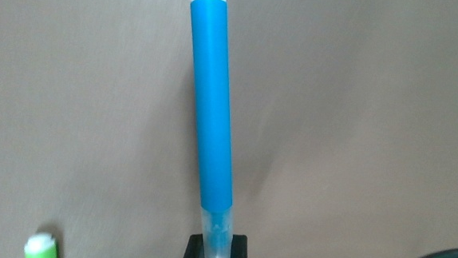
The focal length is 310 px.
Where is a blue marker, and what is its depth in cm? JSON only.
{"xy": [208, 5], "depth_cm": 11.6}
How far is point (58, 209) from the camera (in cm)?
18.3
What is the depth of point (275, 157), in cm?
20.9
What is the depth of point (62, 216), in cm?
18.4
